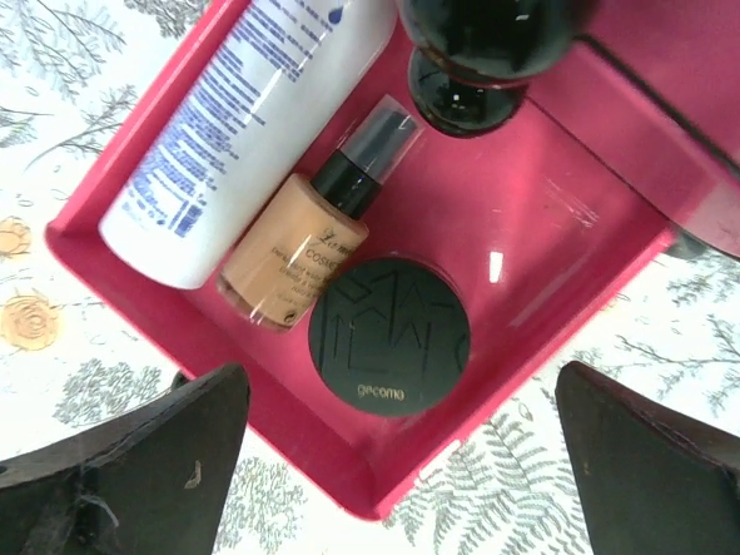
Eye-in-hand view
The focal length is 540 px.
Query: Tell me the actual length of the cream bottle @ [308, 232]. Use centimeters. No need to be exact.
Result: 10 centimeters
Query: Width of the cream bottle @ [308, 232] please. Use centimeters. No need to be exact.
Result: 3 centimeters
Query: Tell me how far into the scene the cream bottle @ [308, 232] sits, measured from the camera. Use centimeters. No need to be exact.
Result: 19 centimeters
